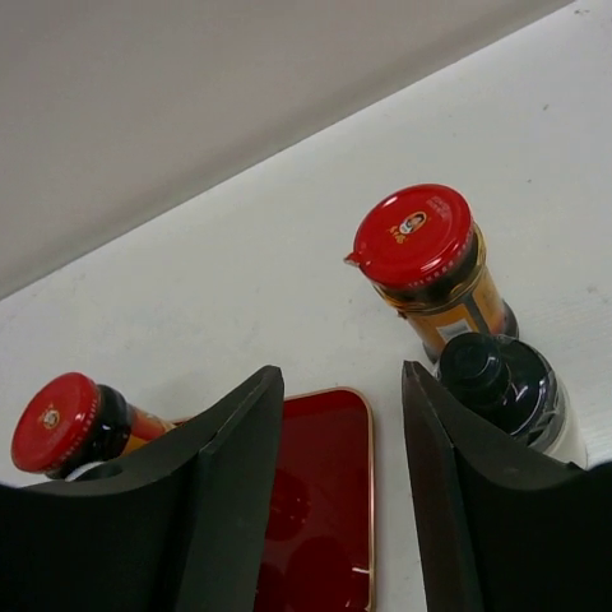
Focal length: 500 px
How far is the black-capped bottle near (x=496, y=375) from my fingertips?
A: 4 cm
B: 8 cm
B
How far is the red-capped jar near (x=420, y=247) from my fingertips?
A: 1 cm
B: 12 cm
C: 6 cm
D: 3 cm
B
